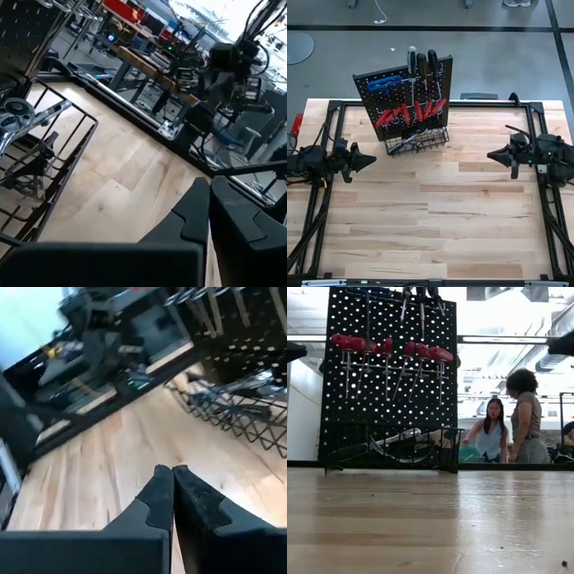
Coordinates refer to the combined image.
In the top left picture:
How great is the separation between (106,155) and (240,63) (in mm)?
342

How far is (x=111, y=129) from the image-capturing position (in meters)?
0.641

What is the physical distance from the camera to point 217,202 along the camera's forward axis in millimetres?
80

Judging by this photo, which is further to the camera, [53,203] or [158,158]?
[158,158]

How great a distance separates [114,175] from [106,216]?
11.1 centimetres

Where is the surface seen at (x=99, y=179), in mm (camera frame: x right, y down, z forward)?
(-70, 59, 437)

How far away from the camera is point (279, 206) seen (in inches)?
28.66

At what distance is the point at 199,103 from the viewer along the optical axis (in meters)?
0.699

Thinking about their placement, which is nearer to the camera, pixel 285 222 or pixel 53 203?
pixel 53 203

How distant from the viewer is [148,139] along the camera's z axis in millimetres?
736

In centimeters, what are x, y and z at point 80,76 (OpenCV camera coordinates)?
(-18.1, -19.7, 79.8)

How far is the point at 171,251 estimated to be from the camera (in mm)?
35

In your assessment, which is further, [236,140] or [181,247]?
[236,140]

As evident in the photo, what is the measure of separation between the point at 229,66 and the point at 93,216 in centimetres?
38.7

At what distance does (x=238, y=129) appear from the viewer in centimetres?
367.1

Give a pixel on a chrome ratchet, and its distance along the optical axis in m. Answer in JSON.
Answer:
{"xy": [9, 119], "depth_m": 0.288}

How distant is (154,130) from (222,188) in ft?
2.222

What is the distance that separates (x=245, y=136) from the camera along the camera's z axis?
3.598m
